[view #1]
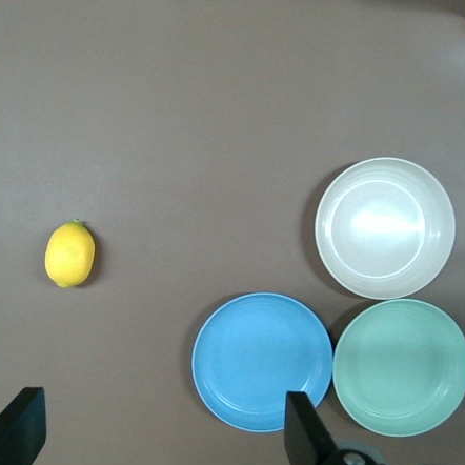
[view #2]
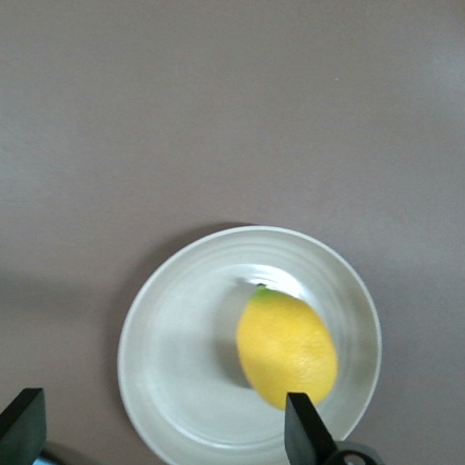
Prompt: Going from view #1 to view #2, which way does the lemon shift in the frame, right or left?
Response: right

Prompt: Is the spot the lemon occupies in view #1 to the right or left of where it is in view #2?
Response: left

